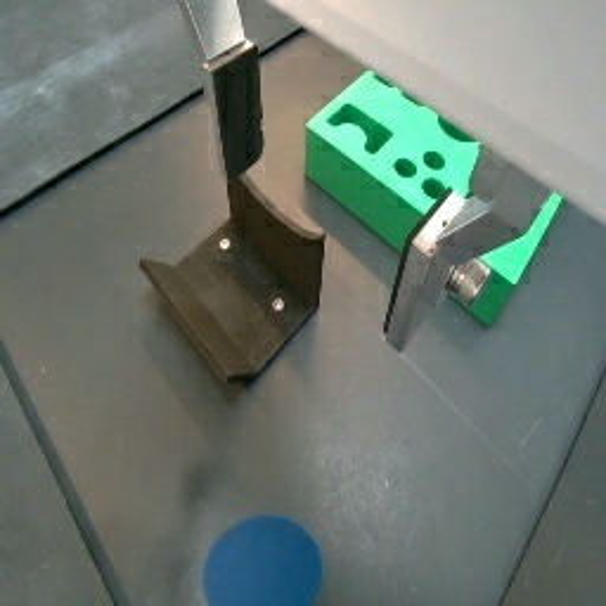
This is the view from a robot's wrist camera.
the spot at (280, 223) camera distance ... 31 centimetres
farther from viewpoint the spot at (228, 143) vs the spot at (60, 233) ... the spot at (60, 233)
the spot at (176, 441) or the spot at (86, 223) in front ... the spot at (176, 441)
